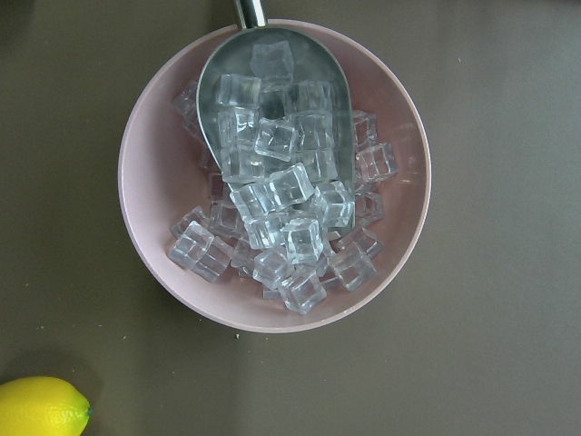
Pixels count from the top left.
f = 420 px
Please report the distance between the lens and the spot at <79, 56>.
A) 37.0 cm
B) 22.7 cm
A
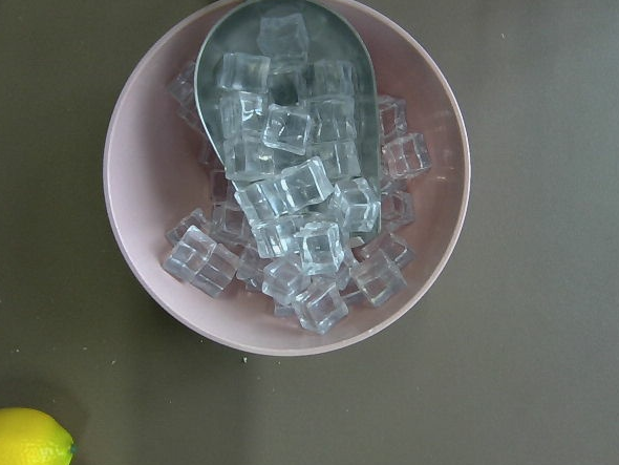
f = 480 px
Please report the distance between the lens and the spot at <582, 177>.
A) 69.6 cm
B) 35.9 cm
B
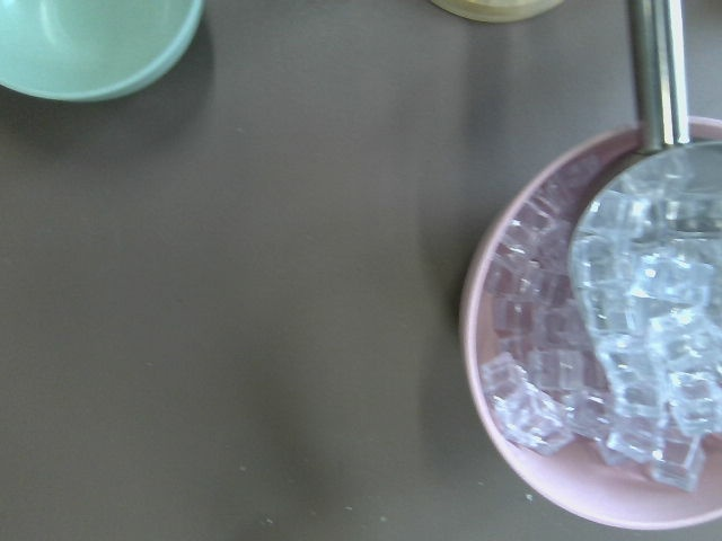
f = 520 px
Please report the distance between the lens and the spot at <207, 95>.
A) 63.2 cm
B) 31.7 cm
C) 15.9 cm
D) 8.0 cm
B
